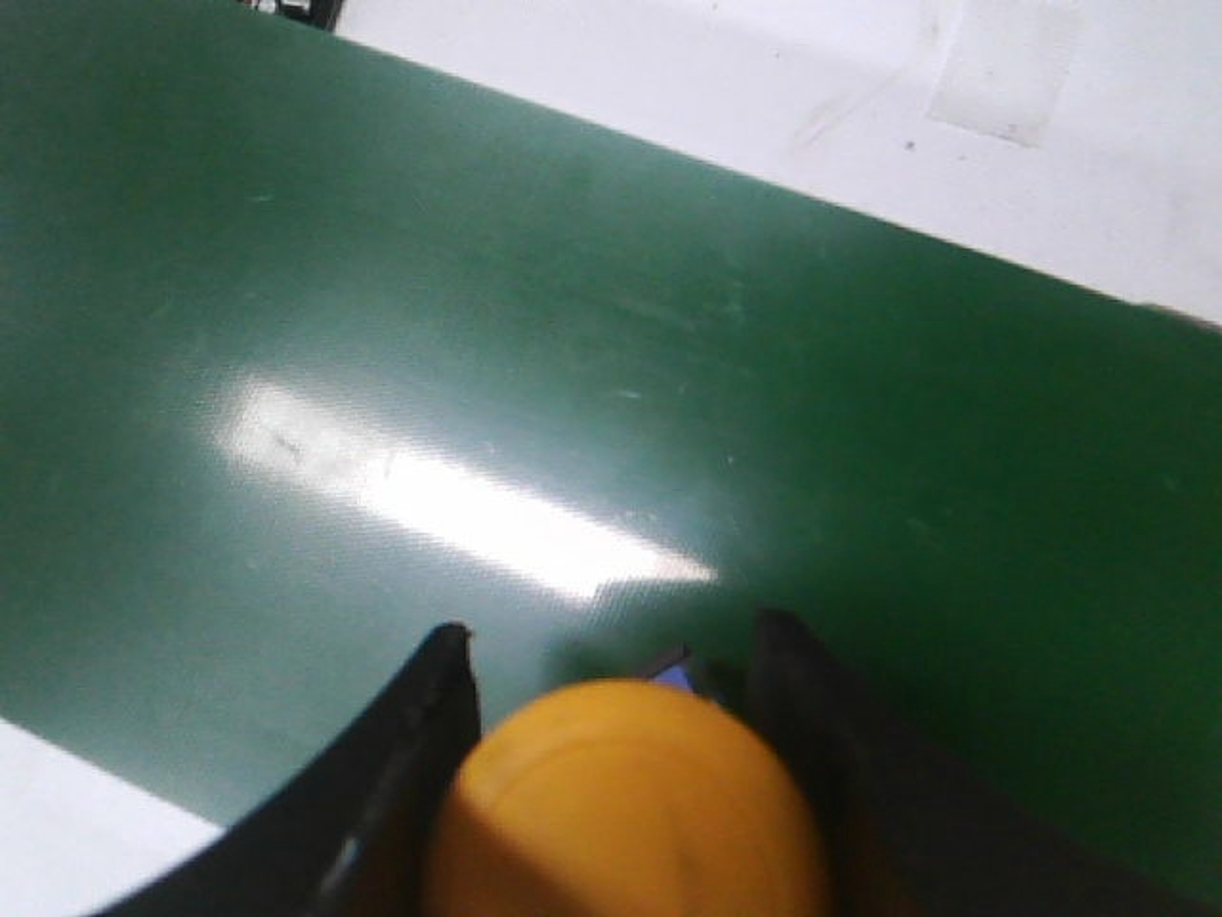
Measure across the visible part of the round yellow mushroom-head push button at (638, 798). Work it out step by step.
Real span ≈ 3.3 cm
Opposite edges: (447, 798), (802, 798)
Span in the image = 802 - 447 = 355 px
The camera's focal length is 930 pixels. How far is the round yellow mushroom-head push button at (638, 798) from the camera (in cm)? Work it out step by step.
Depth = focal length * real span / span in the image = 930 * 3.3 / 355 = 8.6 cm
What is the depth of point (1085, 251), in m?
0.245
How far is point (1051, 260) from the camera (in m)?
0.245
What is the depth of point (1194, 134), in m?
0.253
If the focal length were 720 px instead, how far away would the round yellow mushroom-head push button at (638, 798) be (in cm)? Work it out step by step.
Depth = focal length * real span / span in the image = 720 * 3.3 / 355 = 6.7 cm
